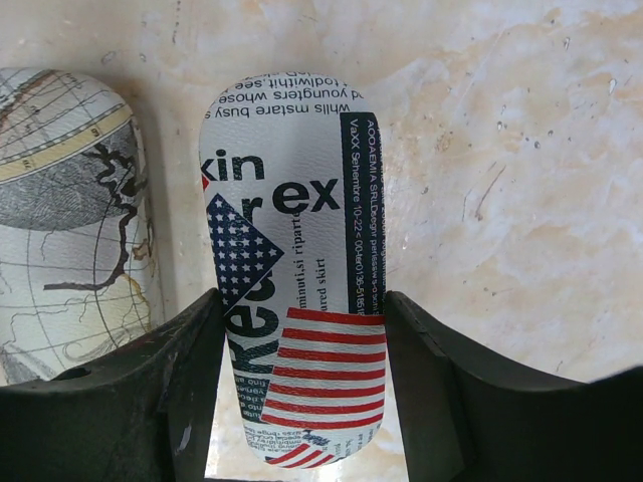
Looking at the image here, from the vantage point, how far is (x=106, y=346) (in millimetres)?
156

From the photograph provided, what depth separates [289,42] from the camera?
0.16 metres

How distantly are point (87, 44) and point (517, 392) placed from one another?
7.13 inches

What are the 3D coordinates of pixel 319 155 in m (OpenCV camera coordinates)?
(0.000, -0.027, 0.121)

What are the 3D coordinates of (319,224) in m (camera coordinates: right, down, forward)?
(0.000, -0.006, 0.126)

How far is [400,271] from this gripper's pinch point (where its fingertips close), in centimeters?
6.3

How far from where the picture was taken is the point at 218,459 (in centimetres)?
22.6

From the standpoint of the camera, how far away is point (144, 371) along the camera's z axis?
0.241ft

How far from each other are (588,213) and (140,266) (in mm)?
207

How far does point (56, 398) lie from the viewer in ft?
0.15

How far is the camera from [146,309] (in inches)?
6.30

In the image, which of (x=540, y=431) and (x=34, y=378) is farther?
(x=34, y=378)

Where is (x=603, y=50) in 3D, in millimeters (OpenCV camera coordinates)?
(121, -83, 167)

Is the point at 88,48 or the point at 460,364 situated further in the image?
the point at 88,48

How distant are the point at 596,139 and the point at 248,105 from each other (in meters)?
0.16

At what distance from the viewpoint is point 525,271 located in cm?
20.0

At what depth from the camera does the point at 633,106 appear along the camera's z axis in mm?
176

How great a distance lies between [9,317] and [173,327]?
0.09m

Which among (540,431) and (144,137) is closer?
(540,431)

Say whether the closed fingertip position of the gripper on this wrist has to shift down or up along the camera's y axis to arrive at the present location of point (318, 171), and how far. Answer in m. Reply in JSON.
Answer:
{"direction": "up", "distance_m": 0.043}

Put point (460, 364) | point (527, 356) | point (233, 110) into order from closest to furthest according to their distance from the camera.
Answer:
point (460, 364) < point (233, 110) < point (527, 356)

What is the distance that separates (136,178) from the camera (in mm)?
145

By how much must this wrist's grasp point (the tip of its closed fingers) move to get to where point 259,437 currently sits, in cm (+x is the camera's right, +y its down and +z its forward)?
(-2.1, 5.6, 0.6)

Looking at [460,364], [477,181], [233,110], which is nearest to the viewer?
[460,364]

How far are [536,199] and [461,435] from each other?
0.499ft

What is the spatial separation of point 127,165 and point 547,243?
0.633 feet

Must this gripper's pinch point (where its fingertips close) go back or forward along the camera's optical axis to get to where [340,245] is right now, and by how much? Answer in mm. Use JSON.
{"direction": "back", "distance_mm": 19}
